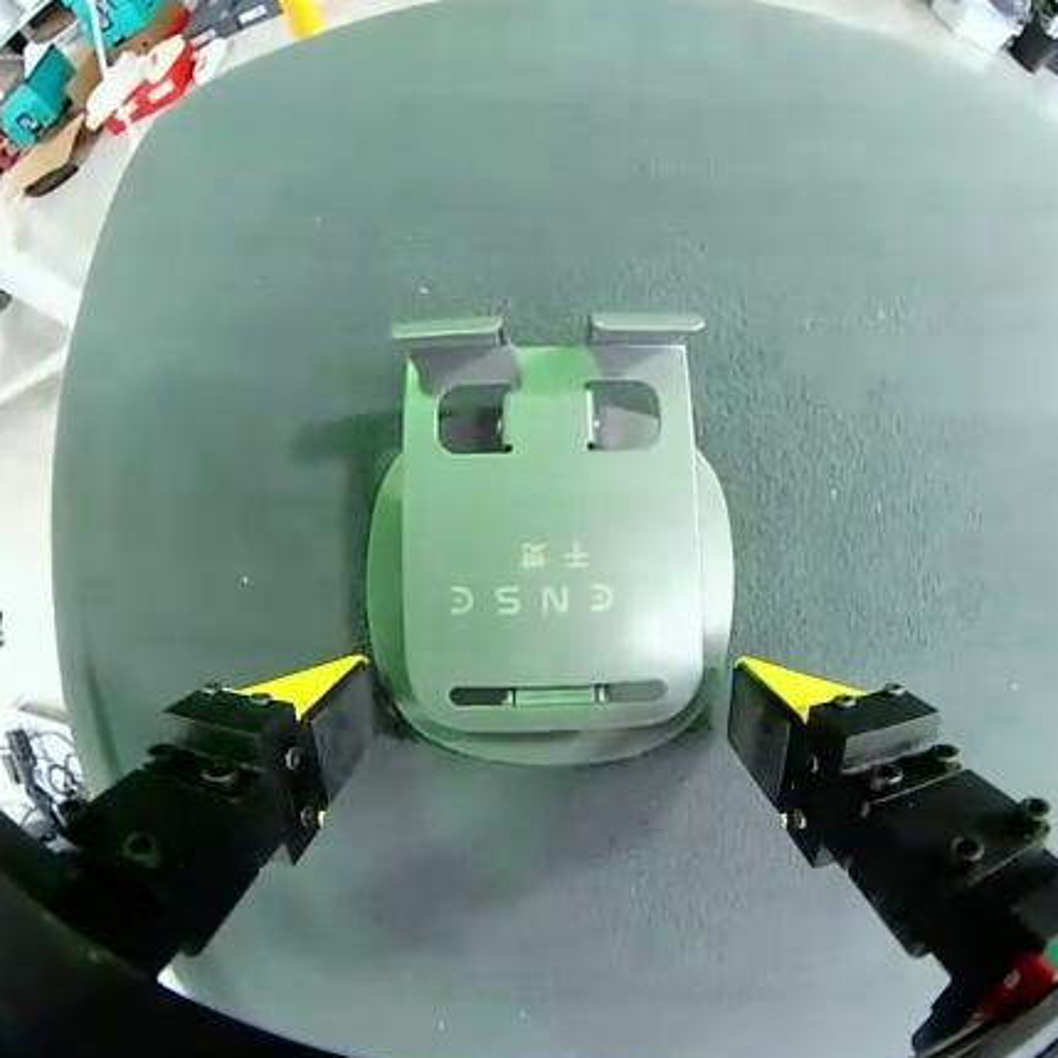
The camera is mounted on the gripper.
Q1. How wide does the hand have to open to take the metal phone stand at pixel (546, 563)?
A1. about 8.3 cm

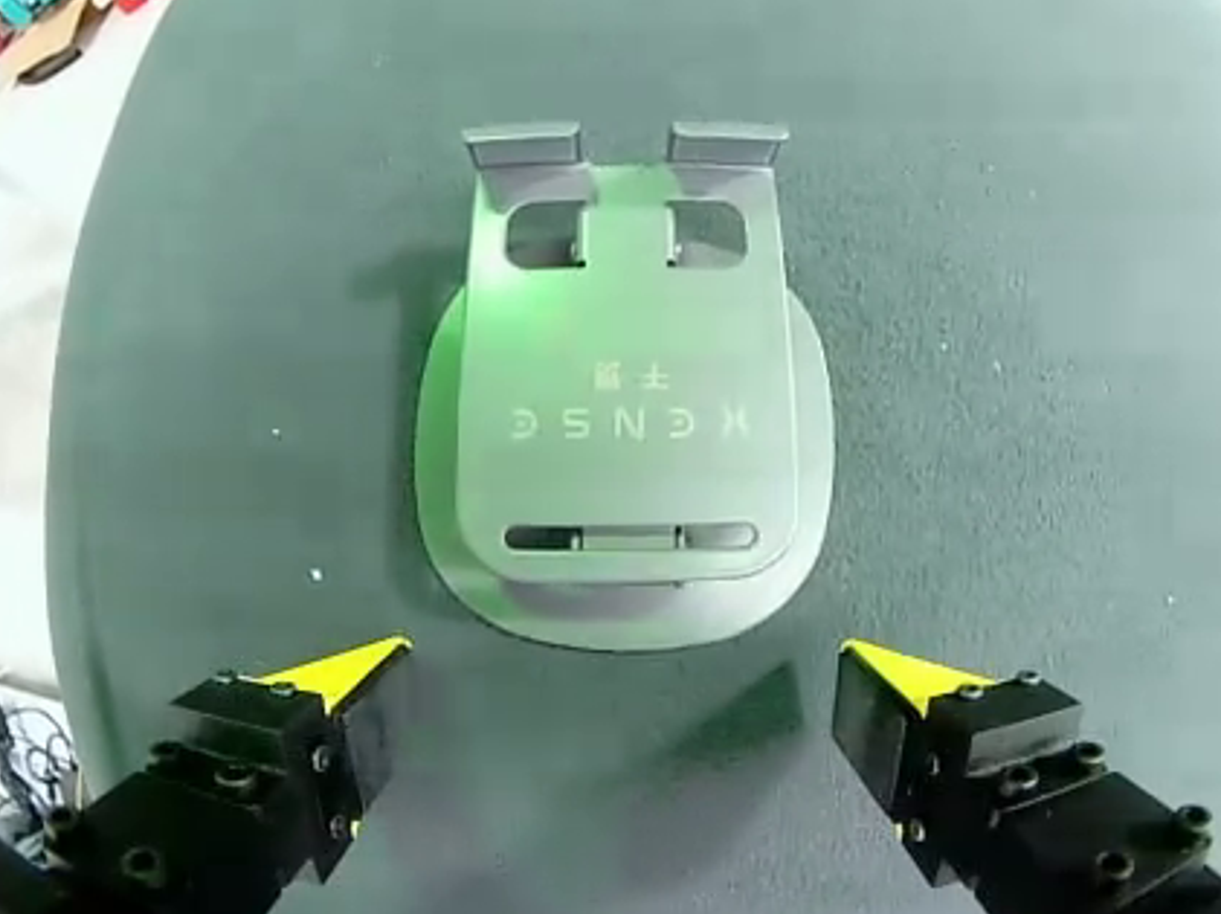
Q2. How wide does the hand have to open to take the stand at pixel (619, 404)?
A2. about 8.4 cm

